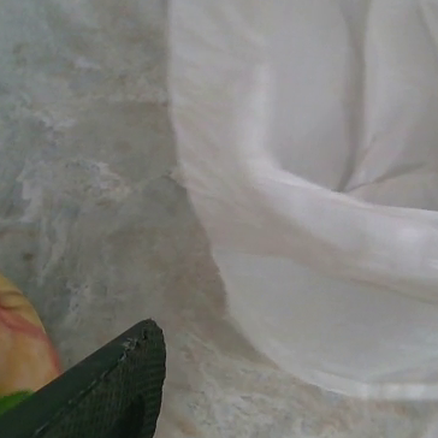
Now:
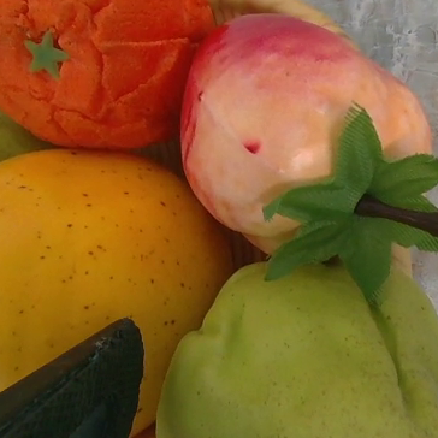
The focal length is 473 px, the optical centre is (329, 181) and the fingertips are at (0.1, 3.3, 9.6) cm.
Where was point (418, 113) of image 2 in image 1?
[43, 358]
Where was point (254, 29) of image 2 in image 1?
out of view
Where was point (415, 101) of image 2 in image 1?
[45, 348]
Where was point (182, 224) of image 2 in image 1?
out of view
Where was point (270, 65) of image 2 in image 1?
out of view
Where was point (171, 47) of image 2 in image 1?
out of view
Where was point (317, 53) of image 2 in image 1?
out of view
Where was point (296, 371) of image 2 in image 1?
out of view
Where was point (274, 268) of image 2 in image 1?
out of view
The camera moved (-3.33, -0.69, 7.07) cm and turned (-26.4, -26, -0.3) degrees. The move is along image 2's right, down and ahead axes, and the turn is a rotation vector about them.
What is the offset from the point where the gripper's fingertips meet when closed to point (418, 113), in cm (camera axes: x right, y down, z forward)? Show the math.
Same point in image 1: (43, 358)
Lens distortion: small
With the camera's turn undone = (43, 358) rotated by (26.4, 26, 0.3) degrees = (296, 120)
Shift in x = 296 - 418 = -122 px
Pixels from centre = 296 - 329 = -33 px
Depth = (focal length * move right - pixels from centre * move ahead) / shift = (473 * (-3.33) - (-33) * 7.07) / (-122) = (-1575.09 - (-233.31)) / (-122) = -1341.78 / (-122) = 11.0 cm
Right of the camera = (x - centre x) * depth / focal length = (418 - 329) * 11.0 / 473 = 2.1 cm
Down from the camera = (y - centre y) * depth / focal length = (113 - 181) * 11.0 / 473 = -1.6 cm
From the fingertips = (right, down, depth) - fingertips = (2.1, -1.6, 11.0) - (0.1, 3.3, 9.6) = (2.0, -4.9, 1.4) cm
Is that point where the fingertips would close? no
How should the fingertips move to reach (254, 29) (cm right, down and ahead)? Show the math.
Same point in image 1: out of view, so can't triangulate
Depth: about 11.0 cm
Right of the camera = (x - centre x) * depth / focal length = (254 - 329) * 11.0 / 473 = -1.7 cm
Down from the camera = (y - centre y) * depth / focal length = (29 - 181) * 11.0 / 473 = -3.5 cm
From the fingertips = (right, down, depth) - fingertips = (-1.7, -3.5, 11.0) - (0.1, 3.3, 9.6) = (-1.8, -6.8, 1.4) cm
Is that point where the fingertips would close? no
